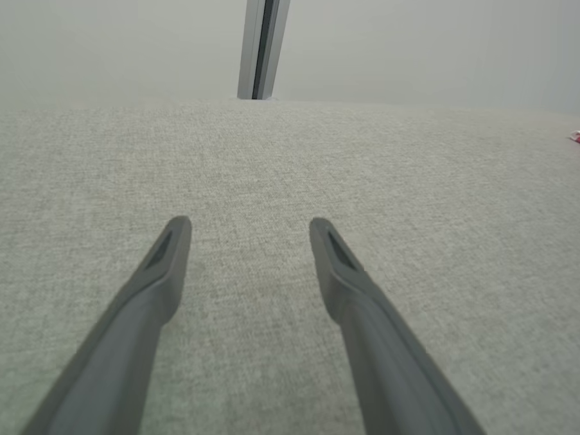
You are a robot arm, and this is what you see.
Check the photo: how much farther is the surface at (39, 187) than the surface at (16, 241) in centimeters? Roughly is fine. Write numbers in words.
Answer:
two centimetres
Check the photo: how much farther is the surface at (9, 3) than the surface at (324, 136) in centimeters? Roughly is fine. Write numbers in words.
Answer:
twelve centimetres
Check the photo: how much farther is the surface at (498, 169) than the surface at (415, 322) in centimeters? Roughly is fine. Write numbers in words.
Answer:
eleven centimetres
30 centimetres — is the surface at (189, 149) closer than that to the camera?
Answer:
yep
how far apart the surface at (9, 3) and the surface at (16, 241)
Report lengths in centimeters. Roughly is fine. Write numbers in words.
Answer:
forty-five centimetres
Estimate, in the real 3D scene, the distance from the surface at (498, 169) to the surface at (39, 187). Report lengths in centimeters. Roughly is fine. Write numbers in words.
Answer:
twenty-eight centimetres
